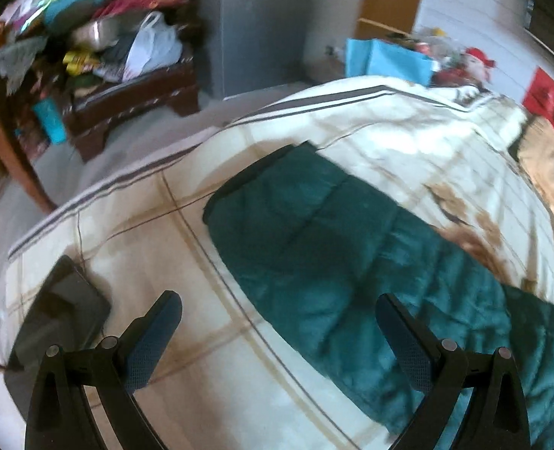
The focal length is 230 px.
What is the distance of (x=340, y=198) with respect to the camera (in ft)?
0.514

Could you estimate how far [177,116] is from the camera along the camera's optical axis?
1.034m

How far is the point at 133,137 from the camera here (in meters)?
0.929

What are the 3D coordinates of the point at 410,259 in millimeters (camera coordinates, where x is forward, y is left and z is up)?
(137, -89, -22)

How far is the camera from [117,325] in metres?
0.115

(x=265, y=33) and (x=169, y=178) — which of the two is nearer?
(x=169, y=178)

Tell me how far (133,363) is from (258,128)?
0.225 m

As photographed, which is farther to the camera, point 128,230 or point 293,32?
point 293,32

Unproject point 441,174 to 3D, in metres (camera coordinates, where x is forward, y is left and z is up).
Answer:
(0.235, -0.204, 0.064)

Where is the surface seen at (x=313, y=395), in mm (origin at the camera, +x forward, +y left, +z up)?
(106, -21, -97)

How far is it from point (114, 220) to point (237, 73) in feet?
3.790

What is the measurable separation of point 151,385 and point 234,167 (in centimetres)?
18.0

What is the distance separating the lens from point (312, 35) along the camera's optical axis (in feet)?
3.911

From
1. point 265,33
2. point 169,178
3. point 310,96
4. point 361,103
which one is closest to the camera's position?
point 169,178

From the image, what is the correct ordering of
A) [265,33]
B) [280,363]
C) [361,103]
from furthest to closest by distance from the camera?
1. [265,33]
2. [361,103]
3. [280,363]

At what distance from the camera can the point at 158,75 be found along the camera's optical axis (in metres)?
0.791

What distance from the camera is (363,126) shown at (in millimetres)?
255

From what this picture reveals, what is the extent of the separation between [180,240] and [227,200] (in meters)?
0.045

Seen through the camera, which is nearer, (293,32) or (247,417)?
(247,417)

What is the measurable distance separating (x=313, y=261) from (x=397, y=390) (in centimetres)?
9.4

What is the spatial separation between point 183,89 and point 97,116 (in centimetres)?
44.0

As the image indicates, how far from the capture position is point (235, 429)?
0.091m

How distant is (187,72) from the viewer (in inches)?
34.26
